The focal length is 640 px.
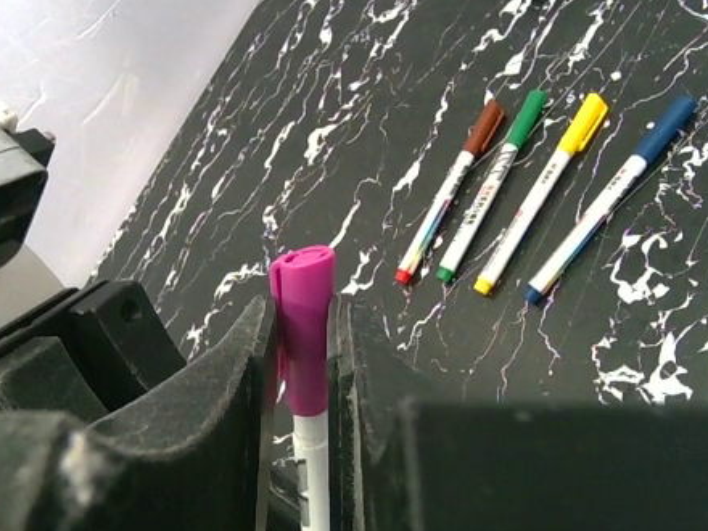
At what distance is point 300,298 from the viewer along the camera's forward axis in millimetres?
141

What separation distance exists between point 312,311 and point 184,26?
0.69 m

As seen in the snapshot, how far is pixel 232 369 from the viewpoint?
0.311 feet

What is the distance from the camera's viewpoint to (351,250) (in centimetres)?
47.5

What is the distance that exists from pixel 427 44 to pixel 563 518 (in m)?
0.53

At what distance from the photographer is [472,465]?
33 mm

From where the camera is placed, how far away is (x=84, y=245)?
74.7 cm

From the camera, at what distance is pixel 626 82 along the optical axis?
38.6cm

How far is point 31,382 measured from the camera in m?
0.16

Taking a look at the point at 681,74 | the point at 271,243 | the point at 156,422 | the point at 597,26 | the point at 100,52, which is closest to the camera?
the point at 156,422

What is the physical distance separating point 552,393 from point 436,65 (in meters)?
0.29

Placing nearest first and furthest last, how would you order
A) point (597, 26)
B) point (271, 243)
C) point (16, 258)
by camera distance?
point (16, 258)
point (597, 26)
point (271, 243)

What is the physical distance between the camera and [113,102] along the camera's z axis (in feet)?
2.35

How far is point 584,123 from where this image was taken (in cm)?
38.1

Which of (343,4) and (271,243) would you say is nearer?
(271,243)

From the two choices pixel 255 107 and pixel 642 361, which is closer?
pixel 642 361

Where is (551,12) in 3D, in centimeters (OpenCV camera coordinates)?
(14.3, -18.4, 45.1)

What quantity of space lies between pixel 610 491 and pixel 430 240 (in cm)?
39.9

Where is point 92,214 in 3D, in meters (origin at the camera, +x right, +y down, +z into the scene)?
(-0.311, -0.061, 0.742)

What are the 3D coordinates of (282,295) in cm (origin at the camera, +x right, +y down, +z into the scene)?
(-1.6, 0.6, 14.1)

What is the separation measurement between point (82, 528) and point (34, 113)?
2.435 ft

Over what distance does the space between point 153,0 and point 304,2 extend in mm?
179

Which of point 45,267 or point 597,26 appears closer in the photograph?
point 45,267
